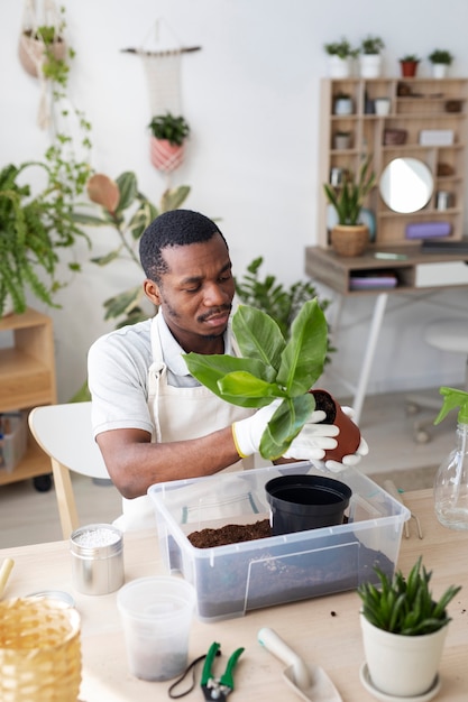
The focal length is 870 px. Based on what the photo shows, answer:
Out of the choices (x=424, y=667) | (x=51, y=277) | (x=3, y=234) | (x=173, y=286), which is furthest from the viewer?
(x=51, y=277)

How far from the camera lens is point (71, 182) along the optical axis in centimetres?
357

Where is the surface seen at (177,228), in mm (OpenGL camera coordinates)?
(-103, 226, -1604)

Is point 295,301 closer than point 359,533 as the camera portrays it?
No

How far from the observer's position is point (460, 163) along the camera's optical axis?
4.19m

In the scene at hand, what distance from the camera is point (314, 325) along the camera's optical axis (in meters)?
1.20

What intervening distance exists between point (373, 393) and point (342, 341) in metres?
0.34

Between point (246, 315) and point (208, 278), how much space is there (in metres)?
0.31

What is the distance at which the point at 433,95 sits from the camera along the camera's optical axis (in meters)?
4.05

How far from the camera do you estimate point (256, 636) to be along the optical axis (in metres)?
1.17

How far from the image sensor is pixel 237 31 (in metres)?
3.73

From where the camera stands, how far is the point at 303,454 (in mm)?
1327

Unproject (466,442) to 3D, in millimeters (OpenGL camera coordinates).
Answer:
(383, -151, -1440)

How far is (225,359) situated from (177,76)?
2693 millimetres

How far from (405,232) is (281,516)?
311cm

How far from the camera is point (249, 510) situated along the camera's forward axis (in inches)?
56.9

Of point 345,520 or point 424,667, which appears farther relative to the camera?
point 345,520

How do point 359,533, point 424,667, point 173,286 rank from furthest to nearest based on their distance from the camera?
1. point 173,286
2. point 359,533
3. point 424,667

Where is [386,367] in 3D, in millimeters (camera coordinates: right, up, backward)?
(777, -83, -4445)

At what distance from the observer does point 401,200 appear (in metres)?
4.16

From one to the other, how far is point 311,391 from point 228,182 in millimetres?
2656

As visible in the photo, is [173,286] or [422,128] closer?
[173,286]

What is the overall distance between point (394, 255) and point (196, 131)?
1.01 meters
